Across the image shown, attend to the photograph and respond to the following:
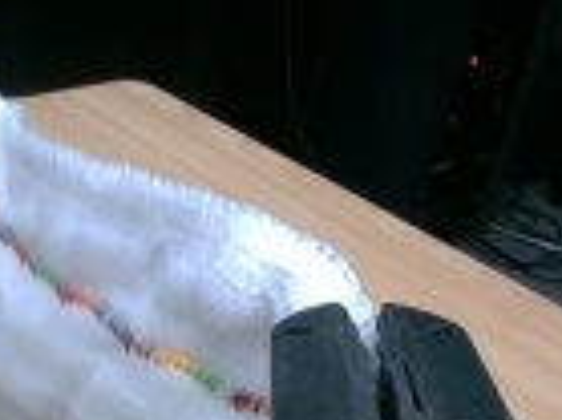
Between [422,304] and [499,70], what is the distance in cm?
148.7

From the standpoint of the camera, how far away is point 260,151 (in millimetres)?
716

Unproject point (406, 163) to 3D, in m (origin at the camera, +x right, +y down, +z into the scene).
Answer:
(0.258, -0.091, 1.822)

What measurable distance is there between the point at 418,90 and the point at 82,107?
111.7 centimetres

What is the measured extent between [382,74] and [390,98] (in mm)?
50

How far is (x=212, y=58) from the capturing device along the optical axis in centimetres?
163.4

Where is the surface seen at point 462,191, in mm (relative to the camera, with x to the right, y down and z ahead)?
(412, -37, 2002)

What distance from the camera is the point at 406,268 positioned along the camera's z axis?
595mm

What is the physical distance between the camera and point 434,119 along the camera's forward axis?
175.5 centimetres

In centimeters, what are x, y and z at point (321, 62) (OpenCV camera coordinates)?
(8.3, -29.5, 183.7)

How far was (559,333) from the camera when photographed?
556 mm

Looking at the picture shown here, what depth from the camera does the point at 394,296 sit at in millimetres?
561

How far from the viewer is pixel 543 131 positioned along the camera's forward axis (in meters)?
2.18

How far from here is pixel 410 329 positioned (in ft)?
0.33

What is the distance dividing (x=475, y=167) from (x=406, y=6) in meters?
0.45

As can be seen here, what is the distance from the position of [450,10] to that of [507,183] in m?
0.51

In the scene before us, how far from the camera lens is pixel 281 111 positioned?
1.85m

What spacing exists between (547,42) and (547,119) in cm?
48.4
